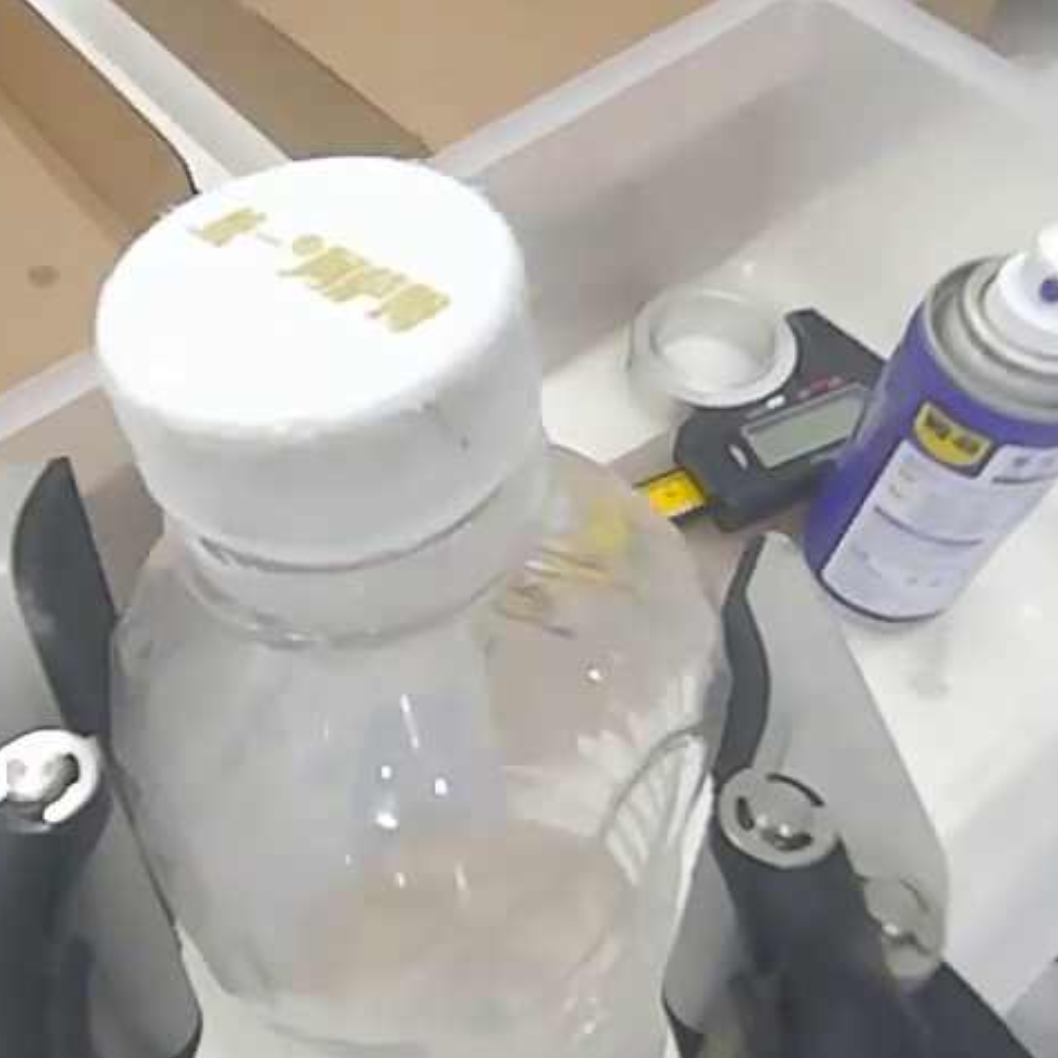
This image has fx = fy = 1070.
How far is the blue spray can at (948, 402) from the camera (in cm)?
22.0
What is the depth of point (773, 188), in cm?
33.3
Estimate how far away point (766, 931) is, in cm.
8.4
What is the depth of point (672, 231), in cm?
32.3
